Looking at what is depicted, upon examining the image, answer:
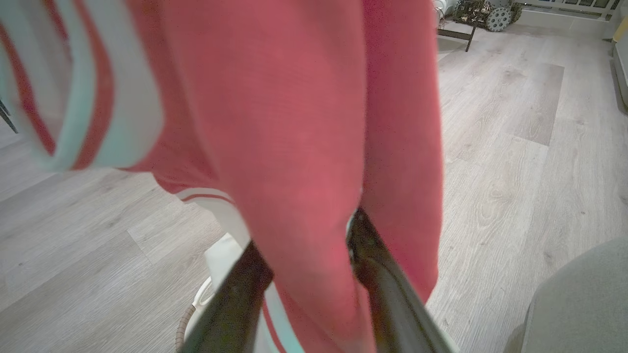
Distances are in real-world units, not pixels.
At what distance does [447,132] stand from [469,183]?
310 mm

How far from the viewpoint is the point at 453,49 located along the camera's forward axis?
1.886 metres

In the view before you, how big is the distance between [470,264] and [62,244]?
1160 millimetres

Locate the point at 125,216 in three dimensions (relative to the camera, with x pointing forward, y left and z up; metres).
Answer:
(0.786, 0.612, -0.130)

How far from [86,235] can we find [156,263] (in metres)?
0.307

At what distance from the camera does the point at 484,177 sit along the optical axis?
2.703ft

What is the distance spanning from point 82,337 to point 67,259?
27.2 centimetres

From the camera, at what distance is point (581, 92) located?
127.0cm

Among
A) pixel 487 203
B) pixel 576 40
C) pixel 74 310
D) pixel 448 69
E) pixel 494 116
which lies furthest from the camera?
pixel 576 40

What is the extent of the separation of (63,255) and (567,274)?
1.173 m

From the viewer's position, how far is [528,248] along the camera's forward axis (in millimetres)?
621

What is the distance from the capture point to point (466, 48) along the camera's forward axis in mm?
1825

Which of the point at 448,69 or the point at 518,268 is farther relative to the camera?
the point at 448,69

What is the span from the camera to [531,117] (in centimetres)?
109.5

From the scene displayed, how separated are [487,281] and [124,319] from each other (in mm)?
849

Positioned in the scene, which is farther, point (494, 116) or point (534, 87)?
point (534, 87)

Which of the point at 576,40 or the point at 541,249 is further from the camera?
the point at 576,40

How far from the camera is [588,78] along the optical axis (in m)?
1.416

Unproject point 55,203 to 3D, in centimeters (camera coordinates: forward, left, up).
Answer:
(85.5, 93.8, -9.9)

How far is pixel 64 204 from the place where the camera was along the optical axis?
0.850 meters

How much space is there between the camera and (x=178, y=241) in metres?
0.694

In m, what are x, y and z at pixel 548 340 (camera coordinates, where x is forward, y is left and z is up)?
(0.313, -0.315, -0.221)

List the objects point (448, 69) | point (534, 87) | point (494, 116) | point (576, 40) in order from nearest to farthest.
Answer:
point (494, 116) < point (534, 87) < point (448, 69) < point (576, 40)
